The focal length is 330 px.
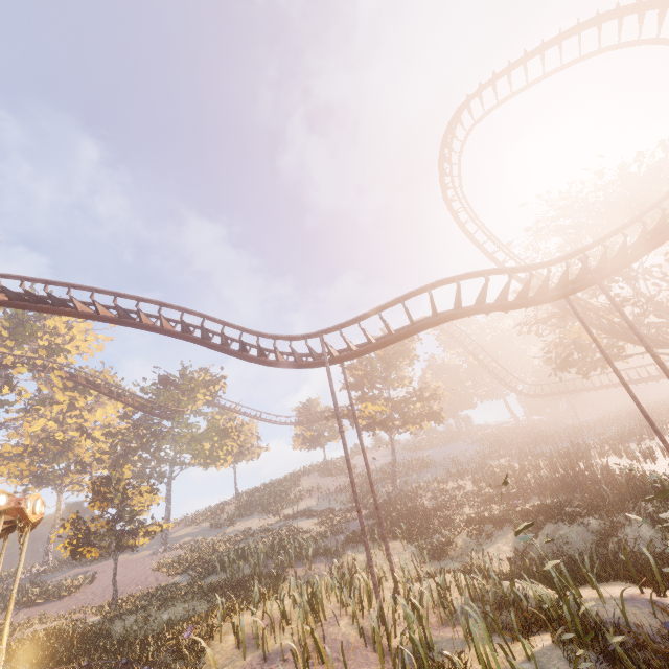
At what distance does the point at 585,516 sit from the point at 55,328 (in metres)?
50.5

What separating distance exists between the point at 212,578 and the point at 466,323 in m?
69.0

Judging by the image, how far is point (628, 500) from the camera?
13141 millimetres

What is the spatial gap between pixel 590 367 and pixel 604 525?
53.3 feet

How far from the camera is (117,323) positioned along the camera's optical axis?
1467 cm

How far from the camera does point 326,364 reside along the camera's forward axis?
13.1 meters

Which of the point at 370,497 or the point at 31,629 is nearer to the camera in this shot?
the point at 31,629

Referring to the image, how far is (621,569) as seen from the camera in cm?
914

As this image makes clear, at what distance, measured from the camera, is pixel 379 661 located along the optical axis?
7328mm

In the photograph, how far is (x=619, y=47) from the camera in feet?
57.9

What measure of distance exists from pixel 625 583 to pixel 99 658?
17.2m

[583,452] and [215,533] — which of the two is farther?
[215,533]

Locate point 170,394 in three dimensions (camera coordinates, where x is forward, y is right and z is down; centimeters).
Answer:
(4022, -1967, 723)

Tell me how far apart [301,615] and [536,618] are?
223 inches

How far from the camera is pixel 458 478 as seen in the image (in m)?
32.2

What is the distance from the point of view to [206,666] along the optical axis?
966cm

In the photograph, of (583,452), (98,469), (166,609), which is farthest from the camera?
(98,469)

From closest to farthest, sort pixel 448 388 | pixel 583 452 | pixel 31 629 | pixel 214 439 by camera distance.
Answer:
pixel 31 629
pixel 583 452
pixel 214 439
pixel 448 388

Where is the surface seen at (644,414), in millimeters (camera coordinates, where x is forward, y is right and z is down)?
(11828, 10959, 2828)

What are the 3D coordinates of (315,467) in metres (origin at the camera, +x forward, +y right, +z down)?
(59.03, -3.41, 23.52)

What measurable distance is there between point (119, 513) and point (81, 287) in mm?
13935

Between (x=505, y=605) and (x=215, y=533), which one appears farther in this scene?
(x=215, y=533)

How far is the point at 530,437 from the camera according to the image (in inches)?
1639
